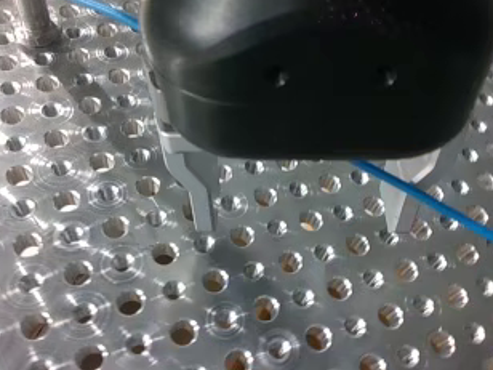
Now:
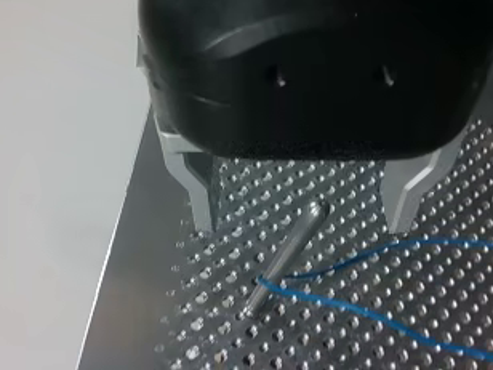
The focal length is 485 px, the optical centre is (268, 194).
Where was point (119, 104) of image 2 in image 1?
out of view
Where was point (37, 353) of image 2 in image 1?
out of view
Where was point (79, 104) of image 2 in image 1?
out of view
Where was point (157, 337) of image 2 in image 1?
out of view
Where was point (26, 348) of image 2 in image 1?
out of view
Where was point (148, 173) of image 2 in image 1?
out of view
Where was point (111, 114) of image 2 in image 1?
out of view
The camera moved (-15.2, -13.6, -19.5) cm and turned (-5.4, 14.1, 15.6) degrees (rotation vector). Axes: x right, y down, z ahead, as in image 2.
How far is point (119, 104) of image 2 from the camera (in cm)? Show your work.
Same point in image 1: out of view, so can't triangulate
Estimated depth ≈ 43.4 cm
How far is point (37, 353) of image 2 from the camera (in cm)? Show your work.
Same point in image 1: out of view, so can't triangulate
Estimated depth ≈ 31.9 cm
